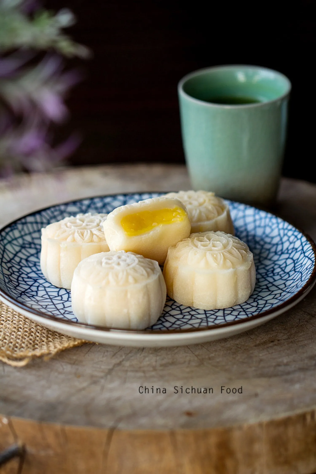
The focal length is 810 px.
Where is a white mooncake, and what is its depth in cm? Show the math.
Position in the image: (118, 290)
Edge pixels: (71, 288), (166, 293)
Size in pixels = √((166 - 71)² + (293 - 288)²) = 95 px
Actual size ≈ 4.6 cm
Depth = focal length × actual size / size in pixels = 810 × 4.6 / 95 = 39.2 cm
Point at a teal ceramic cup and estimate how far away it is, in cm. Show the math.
Position in the image: (235, 130)
Edge pixels: (228, 66), (243, 202)
Size in pixels = √((243 - 228)² + (202 - 66)²) = 137 px
Actual size ≈ 8.7 cm
Depth = focal length × actual size / size in pixels = 810 × 8.7 / 137 = 51.4 cm
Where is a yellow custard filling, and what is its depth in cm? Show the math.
Position in the image: (150, 220)
Edge pixels: (122, 226), (185, 212)
Size in pixels = √((185 - 122)² + (226 - 212)²) = 65 px
Actual size ≈ 3.4 cm
Depth = focal length × actual size / size in pixels = 810 × 3.4 / 65 = 42.4 cm
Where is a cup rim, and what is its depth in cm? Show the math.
Position in the image: (230, 67)
Edge pixels: (177, 86), (291, 86)
Size in pixels = 291 - 177 = 114 px
Actual size ≈ 7.4 cm
Depth = focal length × actual size / size in pixels = 810 × 7.4 / 114 = 52.6 cm
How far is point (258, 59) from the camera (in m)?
0.697
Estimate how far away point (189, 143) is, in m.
0.525
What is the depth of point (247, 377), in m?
0.381
